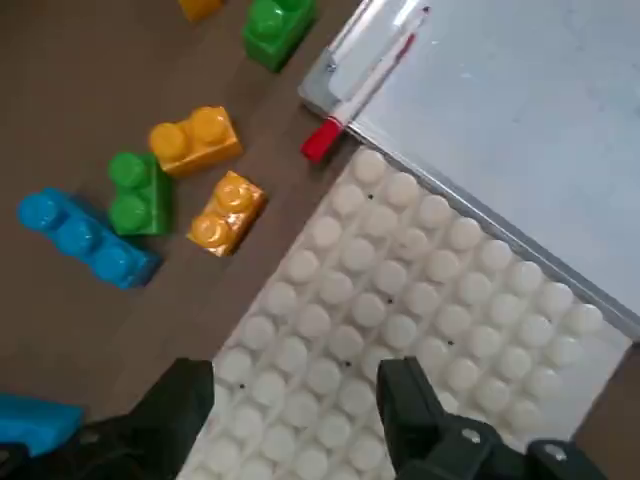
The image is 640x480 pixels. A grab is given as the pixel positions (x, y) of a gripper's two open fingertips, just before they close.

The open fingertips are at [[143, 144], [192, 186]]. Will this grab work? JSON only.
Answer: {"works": true}

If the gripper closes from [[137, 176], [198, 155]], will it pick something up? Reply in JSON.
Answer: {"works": false, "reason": "too_narrow"}

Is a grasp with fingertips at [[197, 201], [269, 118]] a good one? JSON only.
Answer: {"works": false, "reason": "slips"}

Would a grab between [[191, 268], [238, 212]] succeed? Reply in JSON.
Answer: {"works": false, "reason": "finger_hits_object"}

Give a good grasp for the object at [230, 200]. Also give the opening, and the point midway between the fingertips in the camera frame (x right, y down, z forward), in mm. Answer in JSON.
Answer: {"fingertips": [[203, 198], [257, 233]], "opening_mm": 53, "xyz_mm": [-75, -23, 314]}

